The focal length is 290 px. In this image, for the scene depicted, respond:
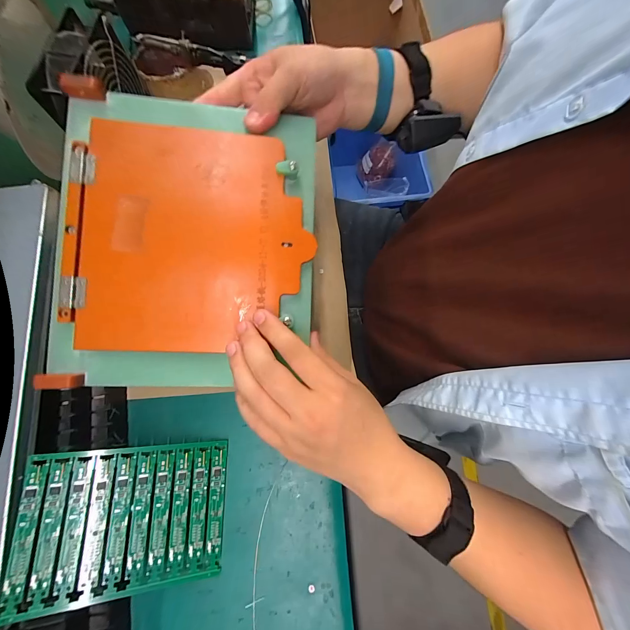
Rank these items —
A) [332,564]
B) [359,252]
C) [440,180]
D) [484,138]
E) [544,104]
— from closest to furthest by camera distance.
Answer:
[544,104] → [484,138] → [332,564] → [359,252] → [440,180]

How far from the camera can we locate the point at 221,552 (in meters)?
0.287

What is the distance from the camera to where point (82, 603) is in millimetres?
242

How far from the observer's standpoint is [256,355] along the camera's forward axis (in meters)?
0.224

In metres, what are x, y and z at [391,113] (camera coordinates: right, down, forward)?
(0.086, -0.227, 0.329)

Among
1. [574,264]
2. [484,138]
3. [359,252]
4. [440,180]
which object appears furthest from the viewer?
[440,180]

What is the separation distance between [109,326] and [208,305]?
0.081 m

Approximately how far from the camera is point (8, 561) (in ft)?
0.764

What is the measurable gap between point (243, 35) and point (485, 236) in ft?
1.552

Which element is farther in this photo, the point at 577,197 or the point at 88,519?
the point at 88,519

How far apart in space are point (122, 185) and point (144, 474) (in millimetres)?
264

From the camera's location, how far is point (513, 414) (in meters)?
0.203

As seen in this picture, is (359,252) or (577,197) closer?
(577,197)

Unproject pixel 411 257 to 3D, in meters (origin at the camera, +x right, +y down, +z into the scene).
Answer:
(0.112, -0.067, 0.343)

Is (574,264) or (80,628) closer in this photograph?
(574,264)

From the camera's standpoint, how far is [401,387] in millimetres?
373

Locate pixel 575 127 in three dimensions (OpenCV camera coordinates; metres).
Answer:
(0.157, -0.113, 0.176)

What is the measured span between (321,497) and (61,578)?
8.92 inches

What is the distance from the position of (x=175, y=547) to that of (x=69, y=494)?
105mm

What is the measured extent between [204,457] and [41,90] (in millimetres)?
410

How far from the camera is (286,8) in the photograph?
493 millimetres

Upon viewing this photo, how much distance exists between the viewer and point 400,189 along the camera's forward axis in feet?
3.421

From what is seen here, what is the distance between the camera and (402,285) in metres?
0.342
